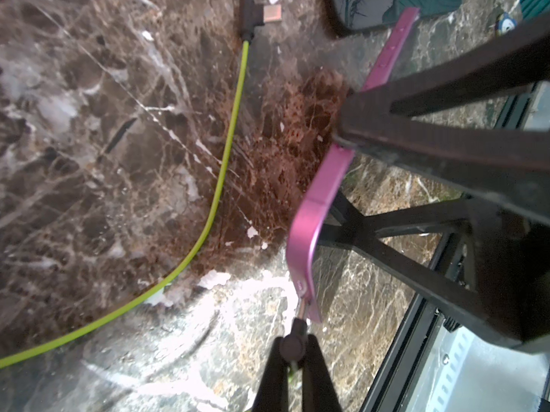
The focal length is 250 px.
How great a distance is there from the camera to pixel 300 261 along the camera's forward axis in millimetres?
67

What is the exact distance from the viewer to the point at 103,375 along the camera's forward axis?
11.0 centimetres

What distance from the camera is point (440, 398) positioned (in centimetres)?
24.6

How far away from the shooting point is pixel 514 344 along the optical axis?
99mm

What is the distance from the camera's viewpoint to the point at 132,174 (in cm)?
10.9

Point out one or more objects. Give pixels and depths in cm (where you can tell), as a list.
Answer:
- free plug (250,17): 12.0 cm
- loose cord (229,140)

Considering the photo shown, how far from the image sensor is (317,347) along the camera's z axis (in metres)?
0.085

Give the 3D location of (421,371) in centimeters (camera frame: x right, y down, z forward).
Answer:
(13.5, 14.3, 22.5)

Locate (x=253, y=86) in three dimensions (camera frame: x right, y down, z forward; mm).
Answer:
(-11, -57, 132)

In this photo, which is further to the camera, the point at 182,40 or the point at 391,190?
the point at 391,190

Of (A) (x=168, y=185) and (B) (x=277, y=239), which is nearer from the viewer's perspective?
(A) (x=168, y=185)

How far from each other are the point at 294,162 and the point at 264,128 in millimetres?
25

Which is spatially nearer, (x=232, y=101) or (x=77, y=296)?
(x=77, y=296)

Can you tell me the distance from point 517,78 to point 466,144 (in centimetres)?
3.5

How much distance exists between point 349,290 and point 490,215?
0.309 ft

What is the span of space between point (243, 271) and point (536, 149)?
0.396 ft

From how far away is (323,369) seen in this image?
75 mm

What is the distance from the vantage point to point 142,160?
0.364 ft
